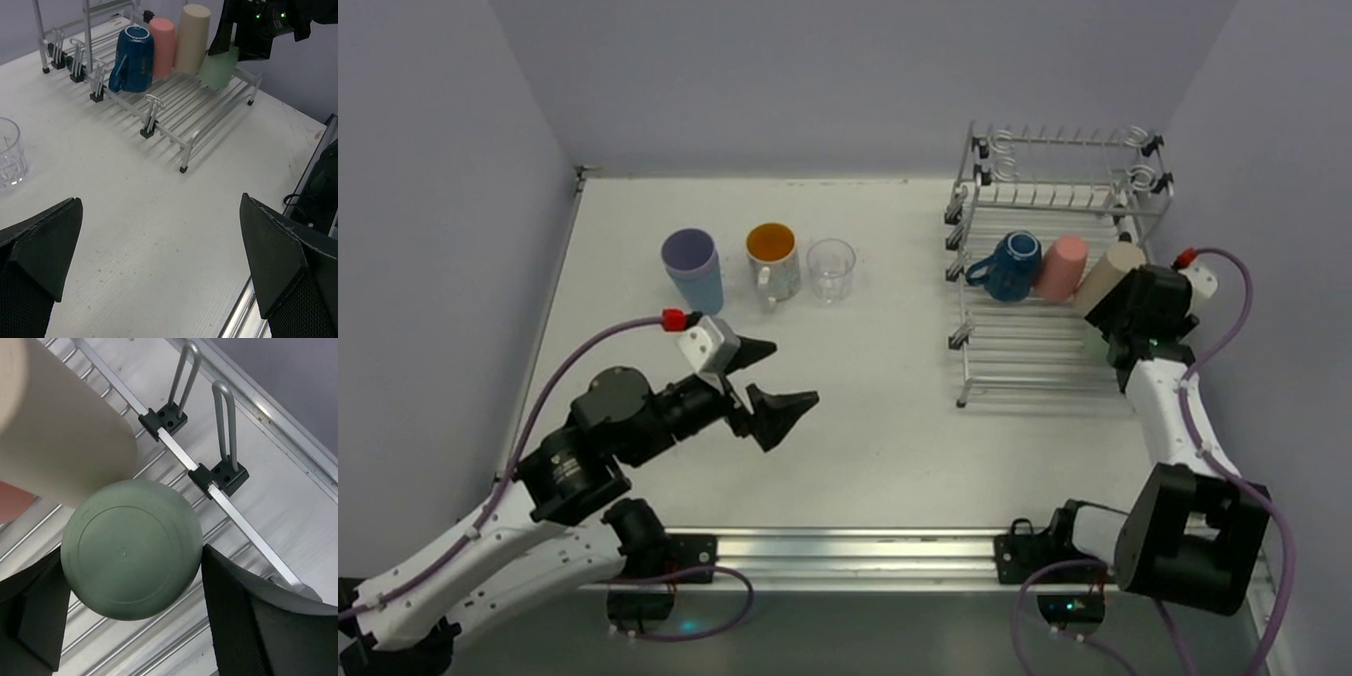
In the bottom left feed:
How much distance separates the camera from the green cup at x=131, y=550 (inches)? 4.4 inches.
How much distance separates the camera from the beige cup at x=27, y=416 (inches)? 4.2 inches.
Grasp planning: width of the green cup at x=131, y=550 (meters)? 0.063 meters.
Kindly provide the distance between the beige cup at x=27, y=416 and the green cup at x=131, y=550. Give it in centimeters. 6.6 centimeters.
